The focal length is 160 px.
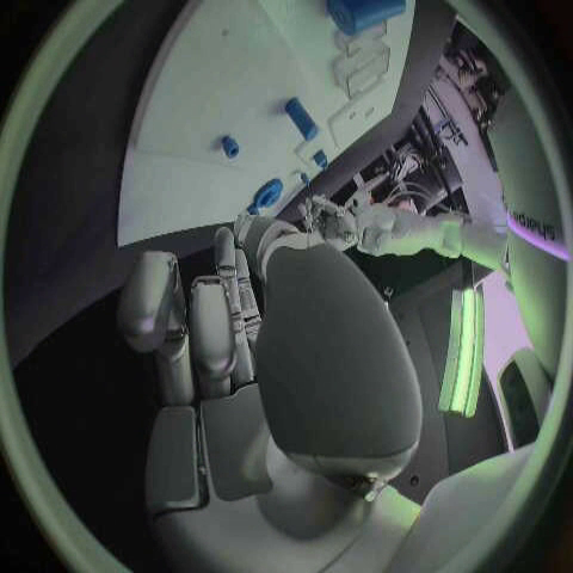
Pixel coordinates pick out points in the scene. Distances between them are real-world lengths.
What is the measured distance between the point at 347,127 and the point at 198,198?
27.2cm

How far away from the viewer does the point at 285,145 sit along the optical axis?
196 millimetres

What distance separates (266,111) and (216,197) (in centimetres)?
12.0

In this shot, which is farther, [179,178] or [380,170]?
[380,170]

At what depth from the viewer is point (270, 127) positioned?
0.148 metres

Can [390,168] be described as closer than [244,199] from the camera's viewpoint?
No

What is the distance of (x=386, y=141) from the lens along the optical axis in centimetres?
41.4

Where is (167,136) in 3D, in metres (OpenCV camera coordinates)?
(-0.088, -0.091, 0.084)

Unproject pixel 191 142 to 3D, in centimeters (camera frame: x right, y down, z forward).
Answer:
(-7.9, -9.9, 10.5)

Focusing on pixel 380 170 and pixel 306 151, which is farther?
pixel 380 170

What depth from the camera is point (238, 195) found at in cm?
24.0

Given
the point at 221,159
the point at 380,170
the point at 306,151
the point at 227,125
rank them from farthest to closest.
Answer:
the point at 380,170
the point at 306,151
the point at 221,159
the point at 227,125

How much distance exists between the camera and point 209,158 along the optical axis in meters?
0.136

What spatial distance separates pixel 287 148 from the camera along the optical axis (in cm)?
20.5

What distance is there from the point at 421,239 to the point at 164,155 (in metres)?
0.511

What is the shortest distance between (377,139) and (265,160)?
41.1 centimetres

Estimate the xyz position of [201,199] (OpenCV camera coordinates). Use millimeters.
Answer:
(-108, -92, 187)

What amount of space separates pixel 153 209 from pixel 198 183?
5.7cm

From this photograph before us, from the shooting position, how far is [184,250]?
0.903 ft

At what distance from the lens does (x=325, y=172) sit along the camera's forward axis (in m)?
0.390

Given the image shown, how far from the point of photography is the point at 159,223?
163 mm

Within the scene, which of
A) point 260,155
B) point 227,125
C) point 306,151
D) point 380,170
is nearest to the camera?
point 227,125

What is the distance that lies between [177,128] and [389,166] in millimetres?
1712
